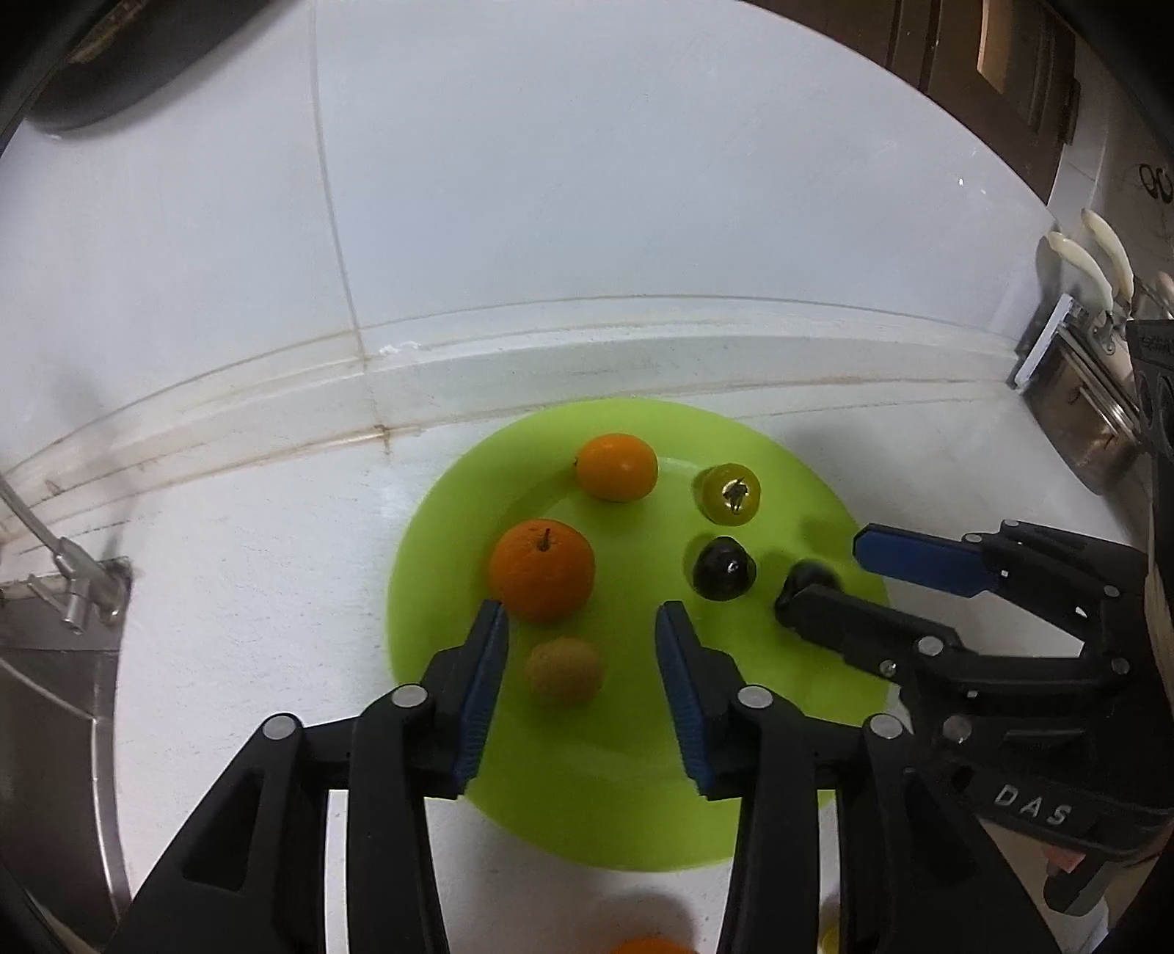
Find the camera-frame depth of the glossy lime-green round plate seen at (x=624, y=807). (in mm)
about 126 mm
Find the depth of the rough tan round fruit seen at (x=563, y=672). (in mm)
about 146 mm
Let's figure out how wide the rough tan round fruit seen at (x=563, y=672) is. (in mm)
about 28 mm
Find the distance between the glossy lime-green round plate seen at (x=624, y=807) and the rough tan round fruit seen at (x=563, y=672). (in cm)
about 5.3 cm
